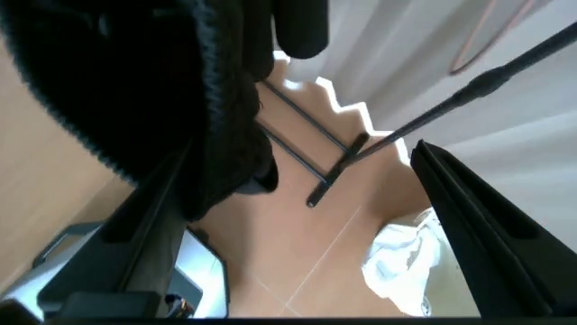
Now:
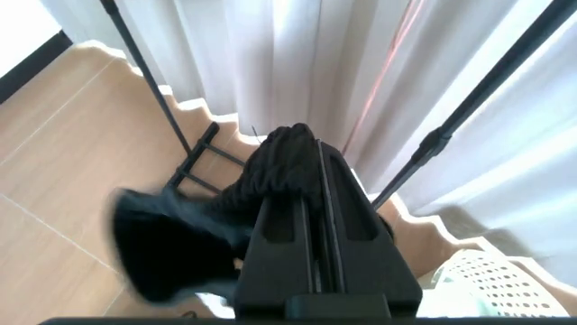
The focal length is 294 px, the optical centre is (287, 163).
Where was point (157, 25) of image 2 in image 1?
out of view
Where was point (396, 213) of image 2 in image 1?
[395, 154]
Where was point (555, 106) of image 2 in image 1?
out of view
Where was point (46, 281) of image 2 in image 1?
[45, 152]
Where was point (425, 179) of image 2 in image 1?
[438, 126]
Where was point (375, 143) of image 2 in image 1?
[400, 80]
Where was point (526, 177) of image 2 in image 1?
[539, 142]
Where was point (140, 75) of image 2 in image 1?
out of view
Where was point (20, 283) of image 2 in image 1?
[19, 149]
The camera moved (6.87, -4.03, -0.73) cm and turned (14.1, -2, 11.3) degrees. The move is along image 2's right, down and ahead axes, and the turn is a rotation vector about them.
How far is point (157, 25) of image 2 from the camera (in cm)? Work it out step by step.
Same point in image 1: out of view, so can't triangulate
Depth by eye ≈ 104.2 cm
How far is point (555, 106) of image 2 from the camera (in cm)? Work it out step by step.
Same point in image 1: out of view, so can't triangulate
Depth by eye ≈ 57.6 cm
